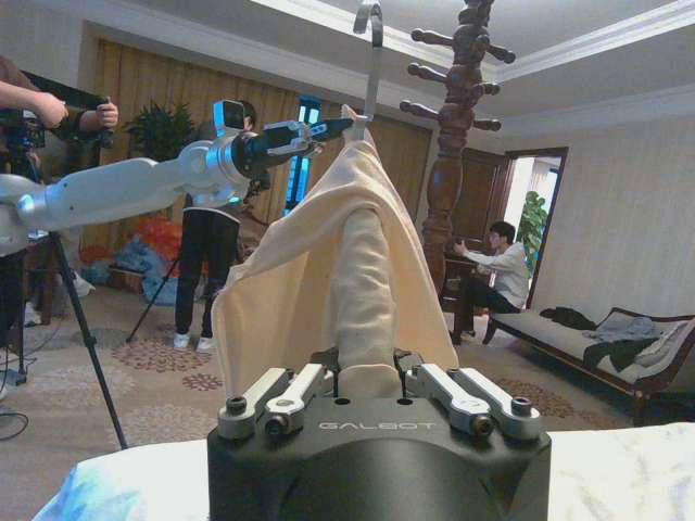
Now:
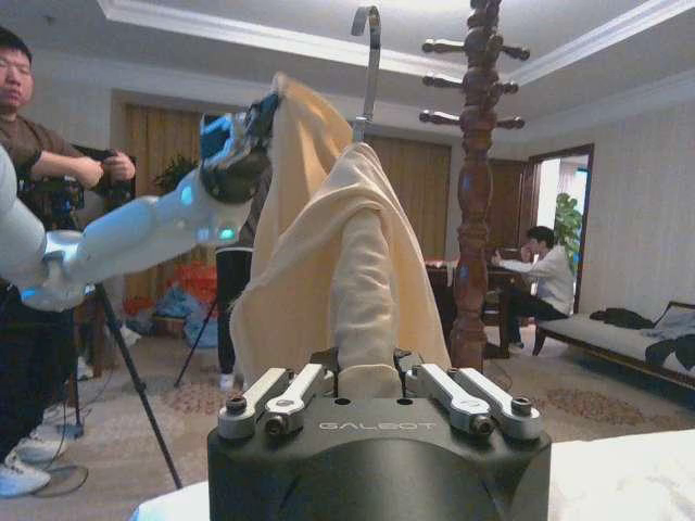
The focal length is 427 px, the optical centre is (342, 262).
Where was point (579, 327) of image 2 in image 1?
[529, 322]
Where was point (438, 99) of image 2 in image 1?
[424, 81]
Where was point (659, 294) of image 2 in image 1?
[606, 298]
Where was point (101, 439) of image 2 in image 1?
[45, 388]
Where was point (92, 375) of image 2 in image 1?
[40, 322]
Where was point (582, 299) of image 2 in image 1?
[536, 295]
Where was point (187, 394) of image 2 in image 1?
[139, 350]
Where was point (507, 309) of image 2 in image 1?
[465, 298]
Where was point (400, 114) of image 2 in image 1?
[382, 92]
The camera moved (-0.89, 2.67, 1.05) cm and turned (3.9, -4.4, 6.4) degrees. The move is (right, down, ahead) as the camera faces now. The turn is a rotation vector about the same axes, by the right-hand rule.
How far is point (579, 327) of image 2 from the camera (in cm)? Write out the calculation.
Same point in image 1: (529, 322)
Lens distortion: small
With the camera's turn undone = (529, 322) rotated by (-3.9, 4.4, -6.4) degrees = (579, 331)
Shift in y = 331 - 327 = 4 px, too small to triangulate
Estimated depth ≈ 353.0 cm
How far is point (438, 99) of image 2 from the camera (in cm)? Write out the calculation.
Same point in image 1: (424, 81)
Lens distortion: small
With the camera's turn undone = (424, 81) rotated by (-3.9, 4.4, -6.4) degrees = (437, 102)
Shift in y = 102 - 99 = 3 px, too small to triangulate
Estimated depth ≈ 447.2 cm
